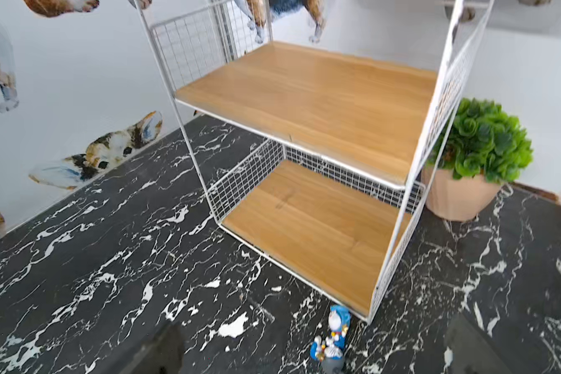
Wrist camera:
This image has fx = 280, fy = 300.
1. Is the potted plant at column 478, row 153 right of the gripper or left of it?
Right.
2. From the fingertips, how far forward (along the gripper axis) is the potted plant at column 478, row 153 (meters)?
0.289 m.
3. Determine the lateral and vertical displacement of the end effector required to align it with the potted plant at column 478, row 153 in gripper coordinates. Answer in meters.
Right 0.216 m, down 0.059 m.
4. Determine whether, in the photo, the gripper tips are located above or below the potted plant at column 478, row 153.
Below.
